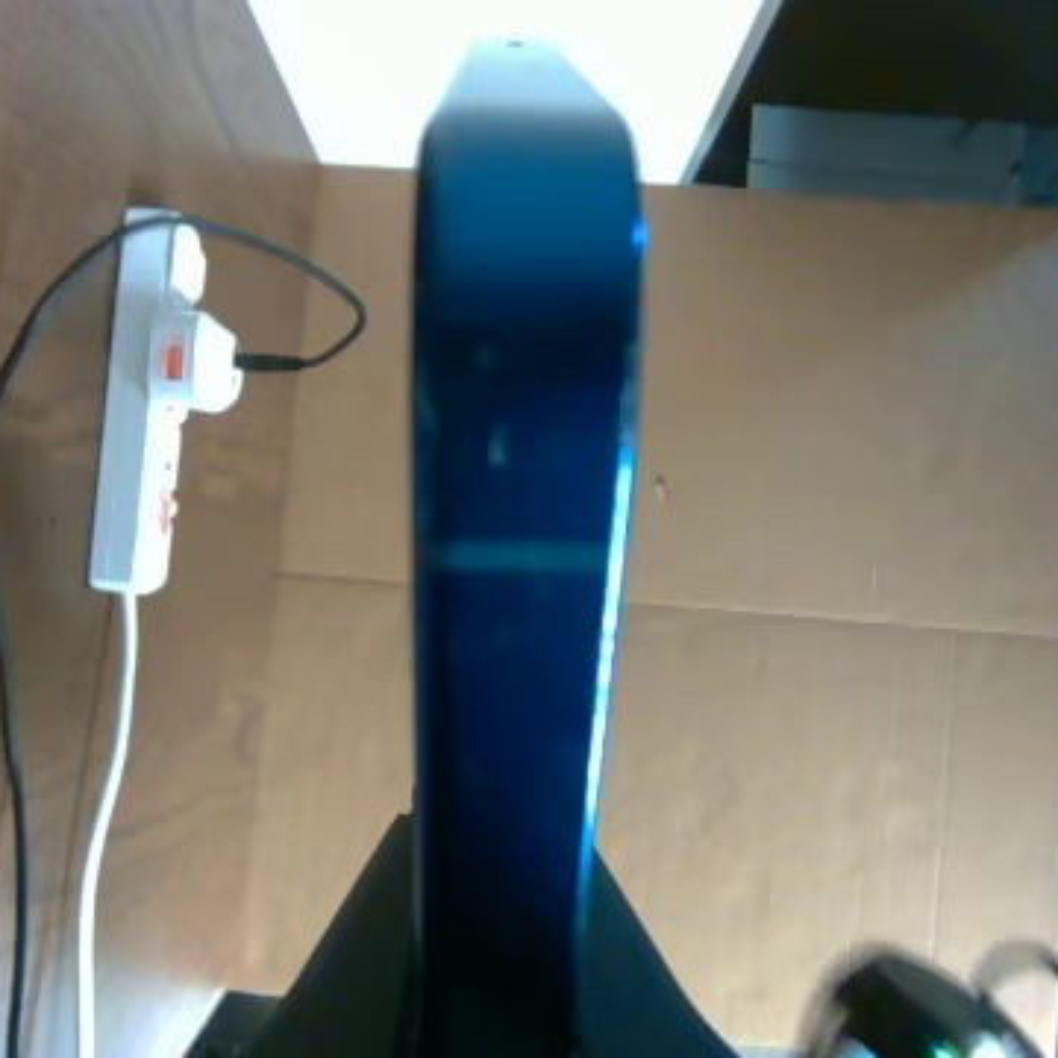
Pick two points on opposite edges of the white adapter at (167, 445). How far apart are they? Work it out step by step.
Real span ≈ 19.6 cm
Edges: (153, 587), (189, 231)
Span in the image = sqrt((189 - 153)^2 + (587 - 231)^2) = 358 px
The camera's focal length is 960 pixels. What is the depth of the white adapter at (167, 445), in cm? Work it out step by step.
Depth = focal length * real span / span in the image = 960 * 19.6 / 358 = 52.6 cm
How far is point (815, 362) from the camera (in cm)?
90.5
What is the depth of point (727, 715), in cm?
90.1
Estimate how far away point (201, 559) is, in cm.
69.1
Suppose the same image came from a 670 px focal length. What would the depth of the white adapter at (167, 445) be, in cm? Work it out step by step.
Depth = focal length * real span / span in the image = 670 * 19.6 / 358 = 36.7 cm
